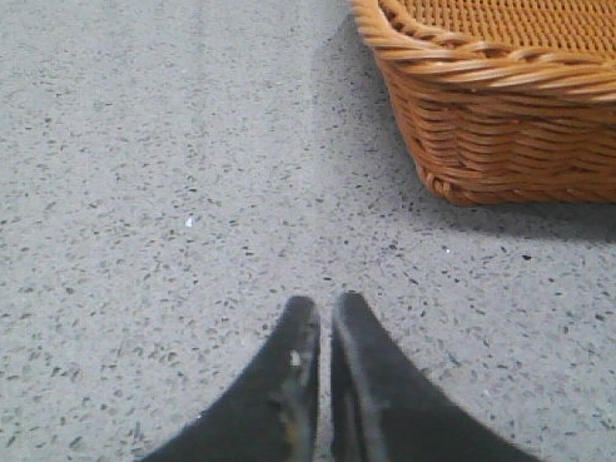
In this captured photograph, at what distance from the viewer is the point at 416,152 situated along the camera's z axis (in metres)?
0.22

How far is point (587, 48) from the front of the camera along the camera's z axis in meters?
0.33

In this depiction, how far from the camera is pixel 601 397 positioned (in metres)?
0.16

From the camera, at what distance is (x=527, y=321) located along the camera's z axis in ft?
0.59

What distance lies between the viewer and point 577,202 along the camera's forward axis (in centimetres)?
22.9

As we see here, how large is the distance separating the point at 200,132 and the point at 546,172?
0.440ft

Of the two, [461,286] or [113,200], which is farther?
[113,200]

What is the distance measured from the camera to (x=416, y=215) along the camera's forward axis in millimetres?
217

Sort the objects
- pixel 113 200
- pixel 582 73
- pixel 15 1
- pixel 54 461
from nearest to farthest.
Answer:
pixel 54 461 → pixel 582 73 → pixel 113 200 → pixel 15 1

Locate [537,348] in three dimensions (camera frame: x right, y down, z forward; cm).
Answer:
(6.4, 3.3, 17.3)

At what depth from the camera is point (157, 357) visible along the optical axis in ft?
0.54

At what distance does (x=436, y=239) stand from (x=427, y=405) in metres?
0.14

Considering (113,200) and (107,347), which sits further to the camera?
(113,200)

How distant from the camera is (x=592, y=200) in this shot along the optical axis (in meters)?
0.22

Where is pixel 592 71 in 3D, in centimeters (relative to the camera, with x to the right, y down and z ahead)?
(7.6, -4.3, 16.2)

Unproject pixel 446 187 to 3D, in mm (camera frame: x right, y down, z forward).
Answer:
(49, -16, 217)

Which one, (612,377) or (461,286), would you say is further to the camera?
(461,286)

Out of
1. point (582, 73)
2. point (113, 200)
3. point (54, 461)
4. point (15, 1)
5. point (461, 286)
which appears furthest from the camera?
point (15, 1)

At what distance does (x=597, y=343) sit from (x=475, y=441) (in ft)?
0.42

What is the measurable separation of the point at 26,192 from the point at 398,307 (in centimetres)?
13.1

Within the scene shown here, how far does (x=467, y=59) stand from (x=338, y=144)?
0.314 feet

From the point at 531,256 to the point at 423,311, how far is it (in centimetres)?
4.9

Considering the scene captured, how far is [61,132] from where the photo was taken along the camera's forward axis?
0.802 feet
